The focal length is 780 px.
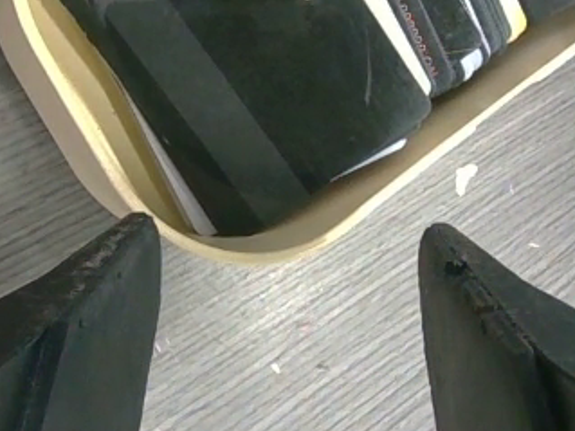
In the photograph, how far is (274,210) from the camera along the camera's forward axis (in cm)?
18.1

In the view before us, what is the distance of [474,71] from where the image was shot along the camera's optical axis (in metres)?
0.20

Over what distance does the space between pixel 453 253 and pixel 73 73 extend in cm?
9.8

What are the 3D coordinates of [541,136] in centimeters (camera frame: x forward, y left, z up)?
(25.8, -8.5, 2.7)

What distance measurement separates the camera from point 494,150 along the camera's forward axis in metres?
0.25

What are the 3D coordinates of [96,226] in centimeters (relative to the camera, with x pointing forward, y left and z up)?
(19.0, 4.6, -0.2)

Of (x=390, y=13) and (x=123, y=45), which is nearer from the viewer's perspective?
(x=123, y=45)

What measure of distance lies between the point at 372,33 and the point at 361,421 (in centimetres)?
11.6

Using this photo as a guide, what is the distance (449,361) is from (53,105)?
0.09 metres

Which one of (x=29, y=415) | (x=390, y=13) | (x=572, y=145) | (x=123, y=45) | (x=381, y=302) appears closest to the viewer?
(x=29, y=415)

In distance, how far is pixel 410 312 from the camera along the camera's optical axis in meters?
0.24

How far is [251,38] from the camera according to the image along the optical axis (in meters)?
0.17

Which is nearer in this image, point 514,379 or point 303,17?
point 514,379

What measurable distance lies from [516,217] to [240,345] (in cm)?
10.3

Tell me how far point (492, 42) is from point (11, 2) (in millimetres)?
127

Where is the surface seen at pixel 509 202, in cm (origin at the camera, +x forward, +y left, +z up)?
(25.3, -7.2, 0.4)

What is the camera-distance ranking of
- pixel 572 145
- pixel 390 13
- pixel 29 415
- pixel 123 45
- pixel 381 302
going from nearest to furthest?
pixel 29 415, pixel 123 45, pixel 390 13, pixel 381 302, pixel 572 145

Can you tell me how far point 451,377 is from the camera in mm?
116

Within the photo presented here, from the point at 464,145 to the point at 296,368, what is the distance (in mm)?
86

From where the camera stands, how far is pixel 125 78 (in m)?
0.17

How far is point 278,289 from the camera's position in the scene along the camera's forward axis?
0.21 m

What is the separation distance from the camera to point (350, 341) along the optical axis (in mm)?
228

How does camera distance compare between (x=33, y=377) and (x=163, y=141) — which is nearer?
(x=33, y=377)
